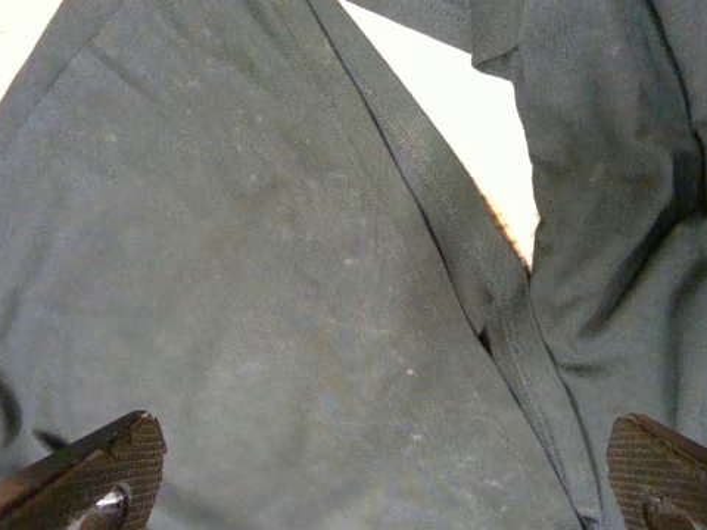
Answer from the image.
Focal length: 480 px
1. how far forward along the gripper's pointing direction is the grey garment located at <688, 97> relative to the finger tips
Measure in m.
0.12 m
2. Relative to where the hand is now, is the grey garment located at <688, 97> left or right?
right
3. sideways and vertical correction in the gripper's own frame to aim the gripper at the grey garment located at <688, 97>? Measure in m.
right by 0.12 m; up by 0.05 m
